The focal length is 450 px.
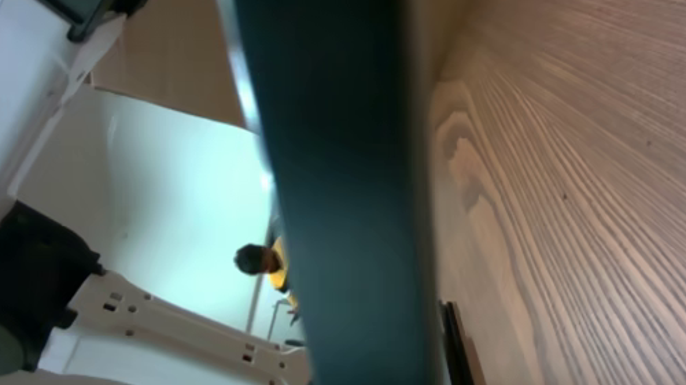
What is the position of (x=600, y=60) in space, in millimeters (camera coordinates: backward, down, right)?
(-346, -105, 205)

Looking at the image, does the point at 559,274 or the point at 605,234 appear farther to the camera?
the point at 559,274

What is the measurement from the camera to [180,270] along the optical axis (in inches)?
114.27

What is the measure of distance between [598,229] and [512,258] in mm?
112

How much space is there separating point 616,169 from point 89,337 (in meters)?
0.38

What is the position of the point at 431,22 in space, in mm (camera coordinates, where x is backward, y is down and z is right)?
(-689, -263, 137)

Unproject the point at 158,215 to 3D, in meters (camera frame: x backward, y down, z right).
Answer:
(-2.757, 0.144, -1.119)

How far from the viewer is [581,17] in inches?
15.19

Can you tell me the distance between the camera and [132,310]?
12.97 inches

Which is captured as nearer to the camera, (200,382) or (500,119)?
(200,382)

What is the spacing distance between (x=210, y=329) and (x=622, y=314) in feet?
0.96

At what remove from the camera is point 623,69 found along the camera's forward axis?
318mm

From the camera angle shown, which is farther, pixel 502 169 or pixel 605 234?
pixel 502 169

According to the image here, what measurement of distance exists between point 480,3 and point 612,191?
43.2cm

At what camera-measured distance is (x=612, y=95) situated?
1.059 ft

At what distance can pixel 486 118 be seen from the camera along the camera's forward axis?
0.53 metres

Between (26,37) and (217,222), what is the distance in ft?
8.74

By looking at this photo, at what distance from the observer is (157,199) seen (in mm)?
2718

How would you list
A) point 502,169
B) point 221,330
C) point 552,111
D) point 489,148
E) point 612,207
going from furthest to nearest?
point 489,148, point 502,169, point 552,111, point 221,330, point 612,207

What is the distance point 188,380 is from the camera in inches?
12.78

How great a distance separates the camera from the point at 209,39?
711 mm

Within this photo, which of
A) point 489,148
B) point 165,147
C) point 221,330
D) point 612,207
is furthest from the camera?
point 165,147

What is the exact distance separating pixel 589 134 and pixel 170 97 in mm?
663
